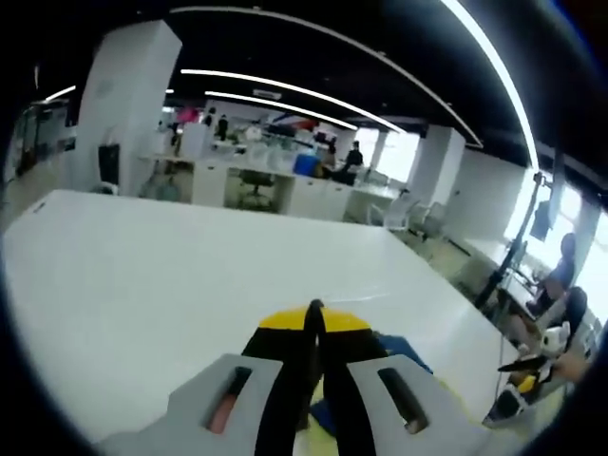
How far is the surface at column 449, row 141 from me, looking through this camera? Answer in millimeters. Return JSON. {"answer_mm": 3325}
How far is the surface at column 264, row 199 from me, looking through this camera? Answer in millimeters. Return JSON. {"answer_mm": 3483}
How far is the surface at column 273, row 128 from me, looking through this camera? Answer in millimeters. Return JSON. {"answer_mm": 5812}
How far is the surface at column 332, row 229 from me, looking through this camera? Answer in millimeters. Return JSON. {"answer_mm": 1063}
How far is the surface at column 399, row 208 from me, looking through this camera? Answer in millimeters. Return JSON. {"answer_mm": 2508}
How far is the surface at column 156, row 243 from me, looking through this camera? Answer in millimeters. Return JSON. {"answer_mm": 527}
